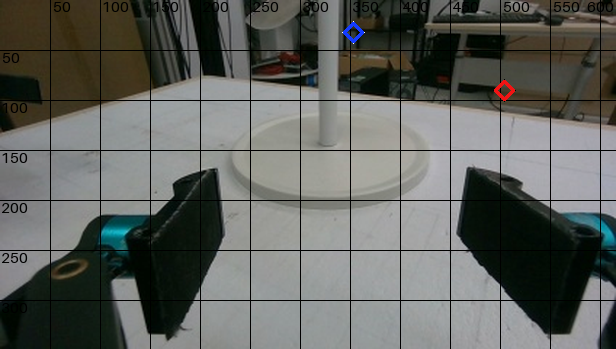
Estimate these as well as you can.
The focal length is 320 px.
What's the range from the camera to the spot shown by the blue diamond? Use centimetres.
345

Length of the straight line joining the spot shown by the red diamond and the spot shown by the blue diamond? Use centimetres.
169

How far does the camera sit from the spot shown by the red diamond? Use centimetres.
247

